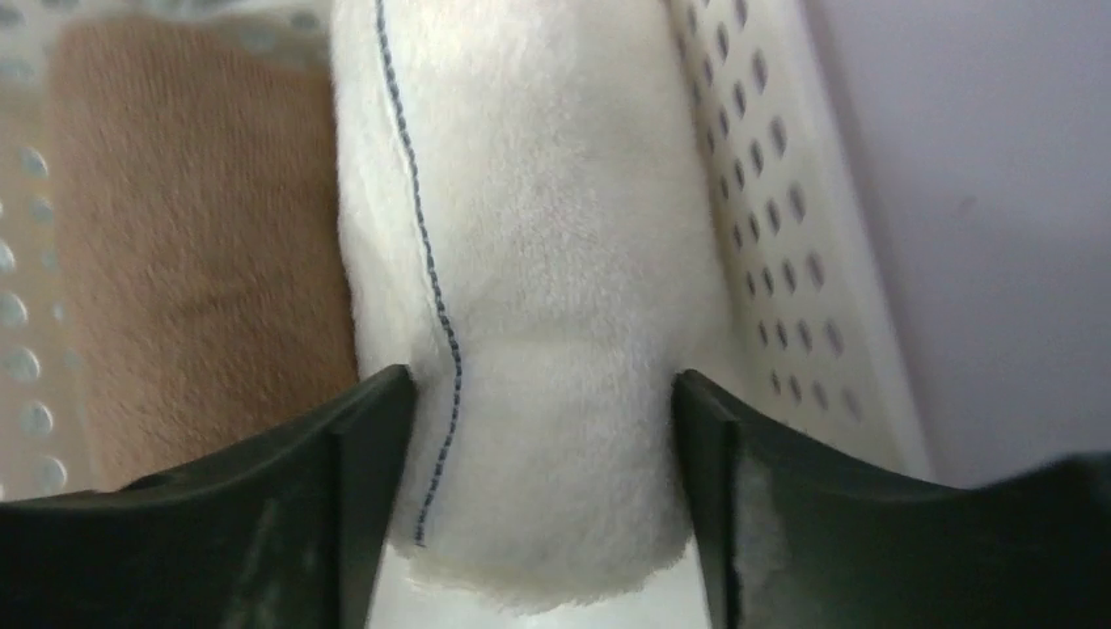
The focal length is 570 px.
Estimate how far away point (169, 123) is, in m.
0.132
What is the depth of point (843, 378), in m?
0.118
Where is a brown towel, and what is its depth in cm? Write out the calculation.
Location: (190, 127)
Edge pixels: (60, 259), (336, 233)
Apparent size = sqrt((336 - 60)^2 + (259 - 233)^2) = 277 px
Real size: about 6.1 cm
Depth = focal length * real size / apparent size = 570 * 6.1 / 277 = 12.6 cm
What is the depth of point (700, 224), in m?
0.140
